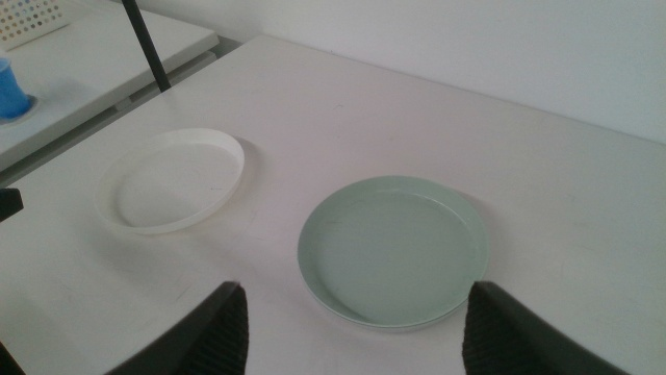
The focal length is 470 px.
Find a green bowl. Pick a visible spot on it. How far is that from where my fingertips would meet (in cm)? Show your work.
Where the fingertips would meet: pixel (359, 312), depth ≈ 11.9 cm
Green bowl: pixel (393, 250), depth ≈ 47.5 cm
Forward = object depth − fingertip depth = 47.5 − 11.9 = 35.6 cm
Right of the fingertips ≈ 5.4 cm
Down from the fingertips ≈ 3.2 cm
Distance = √(forward² + right² + down²) = √(35.6² + 5.4² + 3.2²) = 36.1 cm
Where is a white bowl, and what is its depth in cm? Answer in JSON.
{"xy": [172, 179], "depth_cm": 61.4}
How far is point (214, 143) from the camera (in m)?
0.648
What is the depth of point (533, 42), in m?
0.577
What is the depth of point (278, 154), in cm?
61.6
